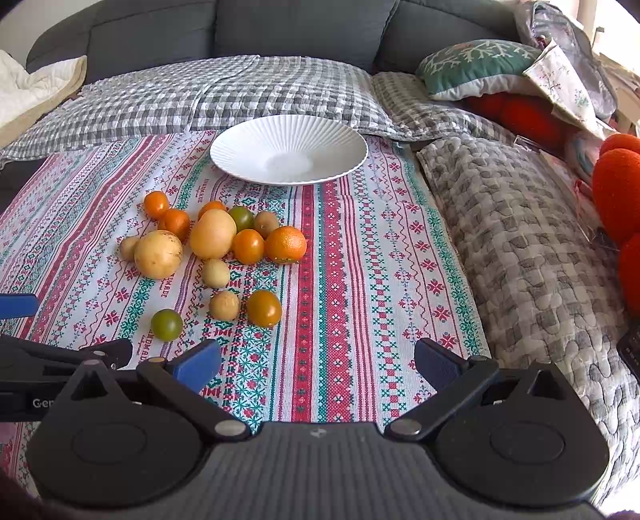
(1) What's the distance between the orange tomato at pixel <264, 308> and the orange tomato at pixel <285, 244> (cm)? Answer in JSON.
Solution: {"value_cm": 7}
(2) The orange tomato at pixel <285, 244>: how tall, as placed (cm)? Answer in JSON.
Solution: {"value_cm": 3}
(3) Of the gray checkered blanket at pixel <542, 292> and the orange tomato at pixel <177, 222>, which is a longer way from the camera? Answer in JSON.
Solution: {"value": "orange tomato"}
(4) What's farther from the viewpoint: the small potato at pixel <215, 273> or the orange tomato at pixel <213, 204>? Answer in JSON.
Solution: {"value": "orange tomato"}
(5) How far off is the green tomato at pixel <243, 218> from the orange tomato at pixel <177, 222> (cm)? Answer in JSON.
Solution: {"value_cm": 7}
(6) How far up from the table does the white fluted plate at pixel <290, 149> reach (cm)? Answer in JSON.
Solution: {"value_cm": 3}
